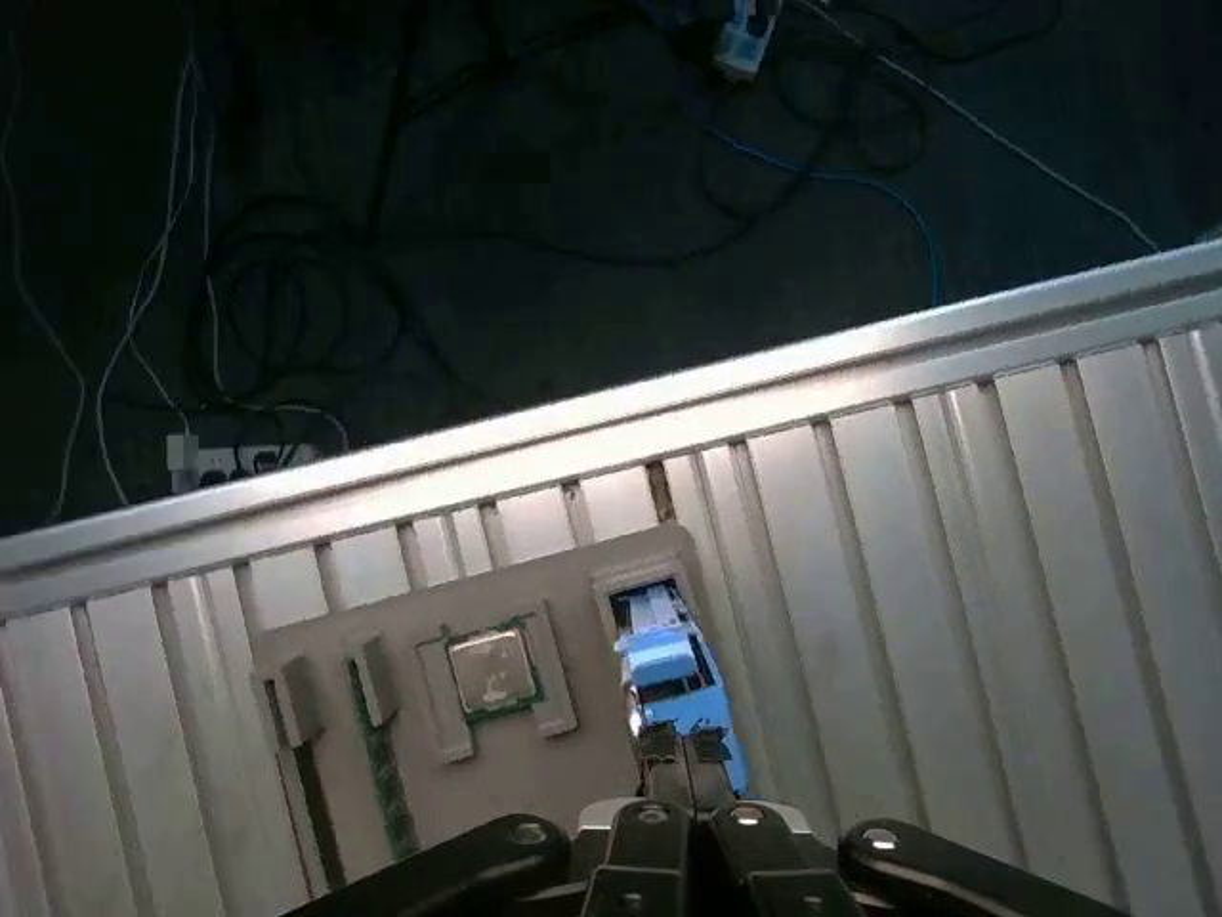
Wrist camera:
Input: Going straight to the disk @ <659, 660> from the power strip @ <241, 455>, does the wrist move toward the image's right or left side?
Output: Right
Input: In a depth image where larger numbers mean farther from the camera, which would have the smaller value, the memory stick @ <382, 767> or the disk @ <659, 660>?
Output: The disk
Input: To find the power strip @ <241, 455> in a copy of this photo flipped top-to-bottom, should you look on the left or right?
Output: Left
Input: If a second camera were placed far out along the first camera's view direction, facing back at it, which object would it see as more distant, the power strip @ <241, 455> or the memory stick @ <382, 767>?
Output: The memory stick
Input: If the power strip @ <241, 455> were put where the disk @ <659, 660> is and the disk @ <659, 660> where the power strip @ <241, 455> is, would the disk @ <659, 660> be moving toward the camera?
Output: No
